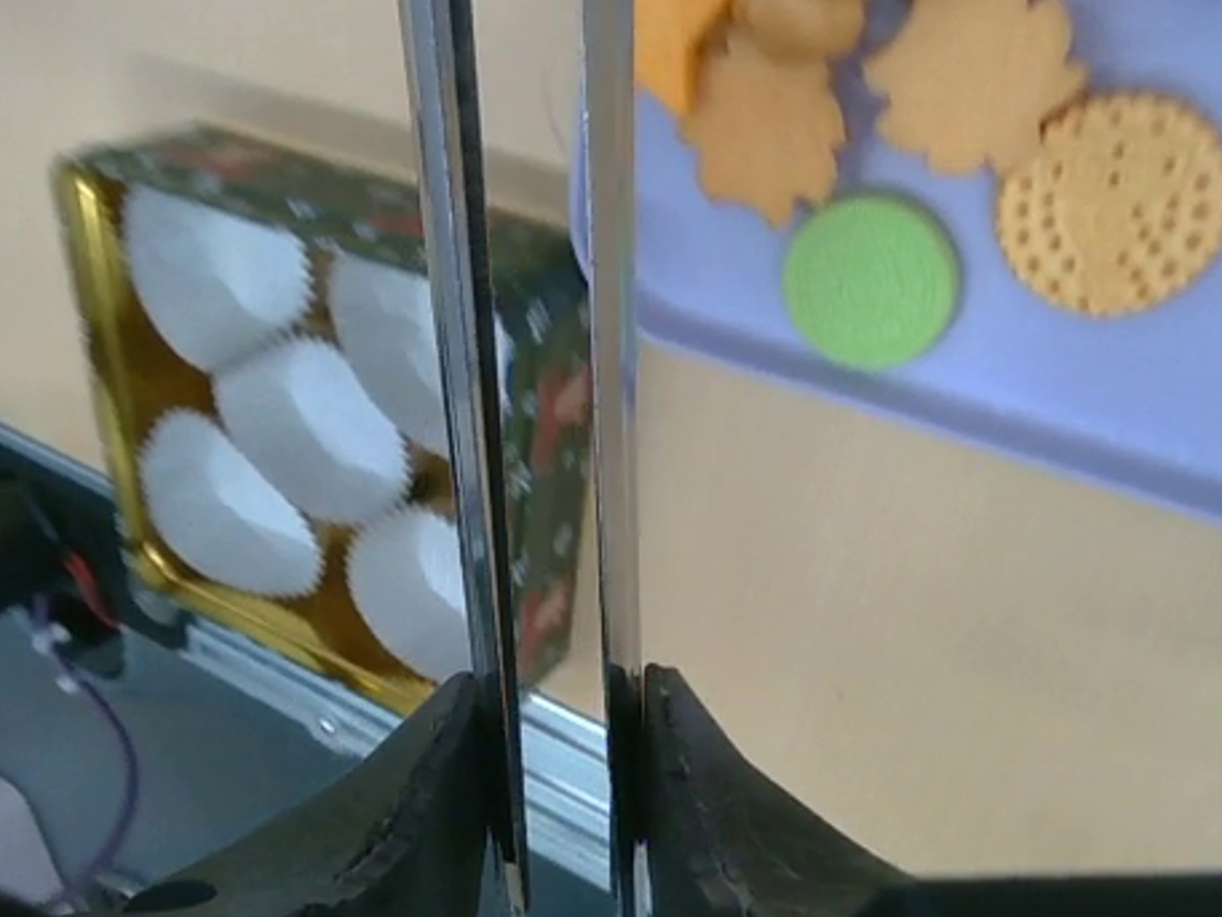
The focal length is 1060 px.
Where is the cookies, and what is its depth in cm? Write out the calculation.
Position in the image: (961, 68)
Edges: (908, 20), (1042, 122)
Apparent span = √((1042 − 908)² + (122 − 20)²) = 168 px
True span ≈ 3.5 cm
Depth = focal length × true span ÷ apparent span = 1060 × 3.5 ÷ 168 = 22.1 cm
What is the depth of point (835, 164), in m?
0.242
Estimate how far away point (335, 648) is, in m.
0.400
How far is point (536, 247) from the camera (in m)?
0.286
